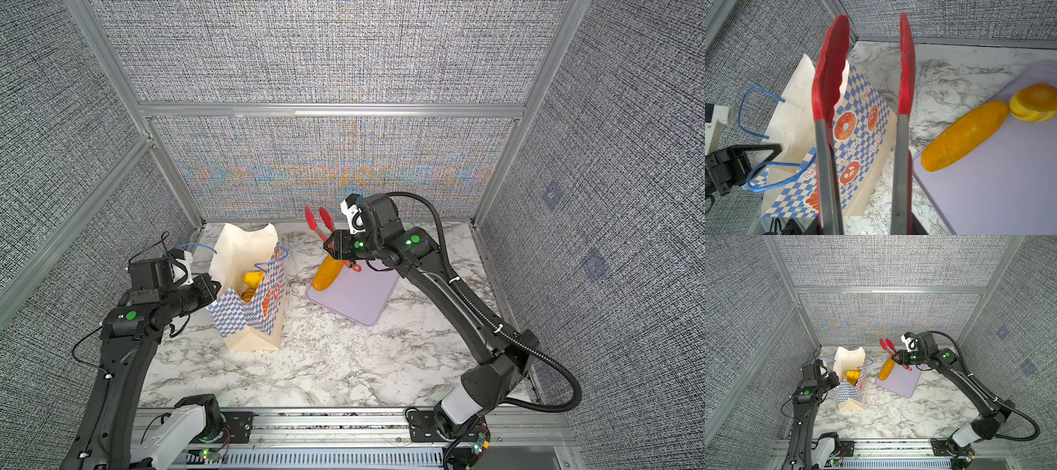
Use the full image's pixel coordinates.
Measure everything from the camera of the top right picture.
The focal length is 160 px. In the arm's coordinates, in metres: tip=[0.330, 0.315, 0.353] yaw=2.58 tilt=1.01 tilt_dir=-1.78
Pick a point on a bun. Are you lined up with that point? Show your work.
Bun: pixel (1035, 102)
Spot straight below the gripper: (864, 220)
Offset right in the image ~ 0.216 m
Offset up in the image ~ 0.175 m
Image right, in the arm's axes = (cos(yaw), sin(yaw)) = (cos(2.58), sin(2.58)) = (-0.846, 0.533)
Image up, in the arm's axes = (-sin(yaw), cos(yaw)) = (-0.533, -0.846)
Move = offset right * image right + offset up * image up = 0.216 * (-0.846, 0.533) + 0.175 * (-0.533, -0.846) = (-0.276, -0.033) m
Goal = tip + move = (0.330, 0.315) + (-0.276, -0.033) = (0.054, 0.282) m
Distance to move = sqrt((-0.276)**2 + (-0.033)**2) = 0.278 m
Lined up (within 0.02 m)? 0.278 >= 0.02, so no
